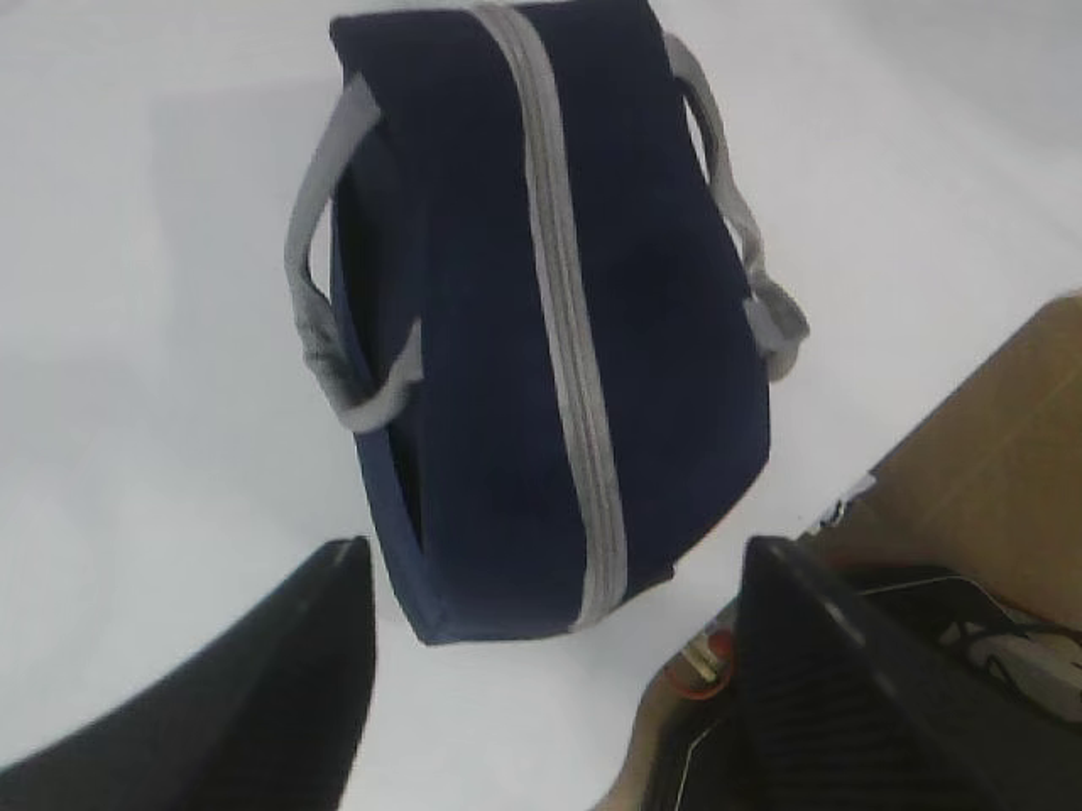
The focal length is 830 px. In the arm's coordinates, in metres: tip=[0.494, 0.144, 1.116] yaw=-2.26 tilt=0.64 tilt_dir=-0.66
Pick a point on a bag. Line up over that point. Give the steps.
Bag: pixel (568, 426)
Where the gripper would land: (559, 606)
Gap right in the image ≈ 0.003 m
Gap up in the image ≈ 0.056 m
Image right, in the arm's axes = (cos(yaw), sin(yaw)) = (cos(-2.26), sin(-2.26)) = (-0.636, -0.772)
Image up, in the arm's axes = (-sin(yaw), cos(yaw)) = (0.772, -0.636)
Move = gap right * image right + gap up * image up = 0.003 * (-0.636, -0.772) + 0.056 * (0.772, -0.636) = (0.041, -0.038) m
Goal = tip + move = (0.494, 0.144) + (0.041, -0.038) = (0.535, 0.106) m
Distance to move = sqrt(0.041^2 + (-0.038)^2) = 0.056 m
Already lined up (within 0.02 m)? 0.056 >= 0.02, so no
